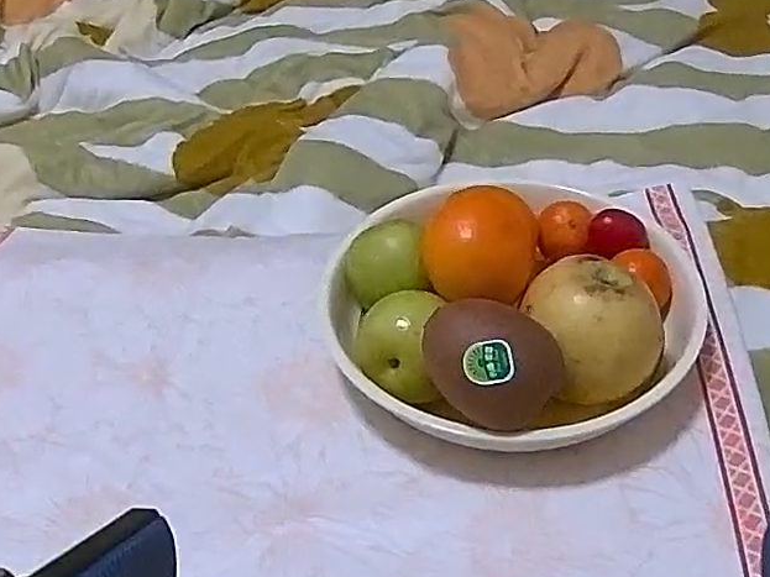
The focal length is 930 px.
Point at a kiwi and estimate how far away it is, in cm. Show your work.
Position in the image: (493, 362)
Edge pixels: (431, 318), (547, 404)
Apparent span = sqrt((547 - 431)**2 + (404 - 318)**2) = 144 px
True span ~ 6.2 cm
Distance from the camera = focal length * true span / apparent span = 930 * 6.2 / 144 = 40.0 cm
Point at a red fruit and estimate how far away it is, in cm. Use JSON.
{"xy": [617, 229], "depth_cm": 49.6}
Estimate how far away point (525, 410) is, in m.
0.393
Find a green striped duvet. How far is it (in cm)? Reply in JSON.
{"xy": [204, 78], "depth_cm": 108.1}
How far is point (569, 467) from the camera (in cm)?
42.8
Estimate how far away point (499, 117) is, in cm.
101.6
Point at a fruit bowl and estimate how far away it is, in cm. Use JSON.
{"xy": [685, 324], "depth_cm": 46.6}
